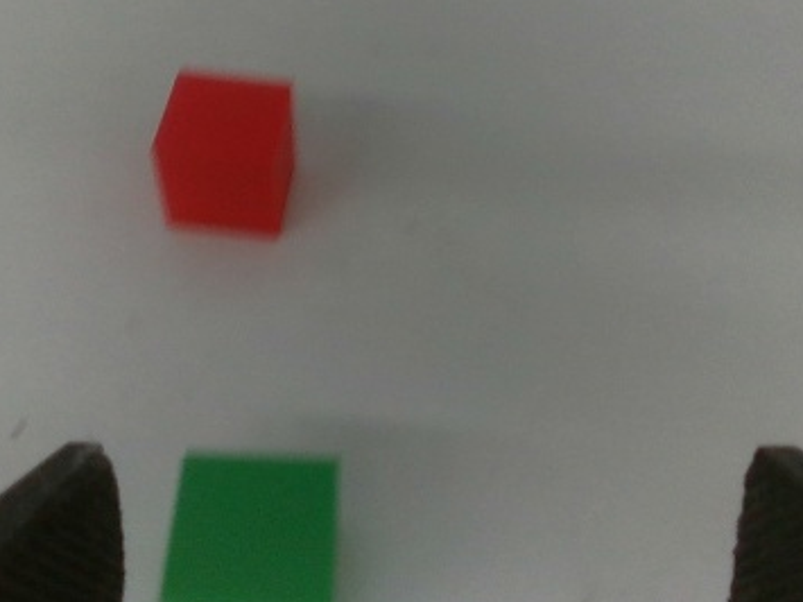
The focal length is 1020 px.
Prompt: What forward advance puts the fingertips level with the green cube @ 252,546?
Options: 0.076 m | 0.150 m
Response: 0.150 m

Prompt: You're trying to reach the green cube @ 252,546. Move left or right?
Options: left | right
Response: left

